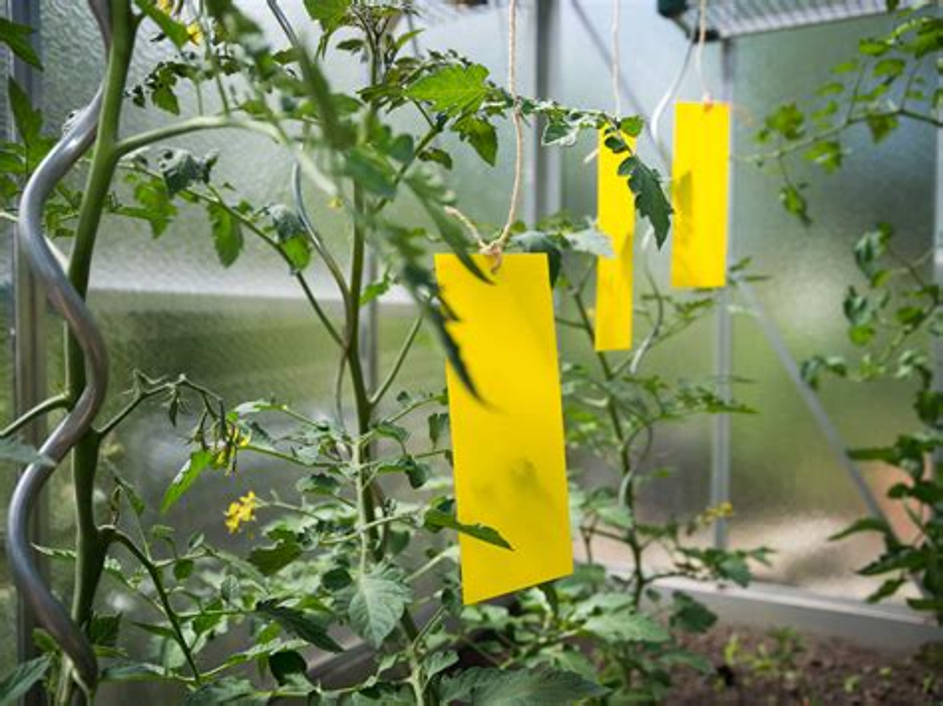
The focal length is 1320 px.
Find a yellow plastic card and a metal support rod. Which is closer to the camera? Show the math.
Yellow plastic card: at (508, 424), depth ≈ 94.4 cm
Metal support rod: at (723, 345), depth ≈ 234.8 cm
Depths: 94.4 < 234.8
Answer: yellow plastic card
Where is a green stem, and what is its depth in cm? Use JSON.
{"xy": [160, 593], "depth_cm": 90.3}
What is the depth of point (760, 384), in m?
2.328
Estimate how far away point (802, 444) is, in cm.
228.3
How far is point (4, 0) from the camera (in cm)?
114.8
